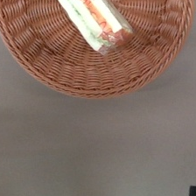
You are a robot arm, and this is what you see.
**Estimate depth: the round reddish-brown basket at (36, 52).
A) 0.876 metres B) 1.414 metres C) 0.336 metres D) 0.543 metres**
D)

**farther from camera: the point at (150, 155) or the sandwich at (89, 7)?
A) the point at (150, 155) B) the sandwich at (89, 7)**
A)

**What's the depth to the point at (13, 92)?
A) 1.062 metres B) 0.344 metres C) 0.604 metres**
C)

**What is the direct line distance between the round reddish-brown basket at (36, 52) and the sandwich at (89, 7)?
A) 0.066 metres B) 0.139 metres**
B)

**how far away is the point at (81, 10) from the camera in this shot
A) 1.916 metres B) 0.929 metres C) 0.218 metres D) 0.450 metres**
D)

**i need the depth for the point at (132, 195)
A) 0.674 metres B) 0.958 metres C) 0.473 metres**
A)

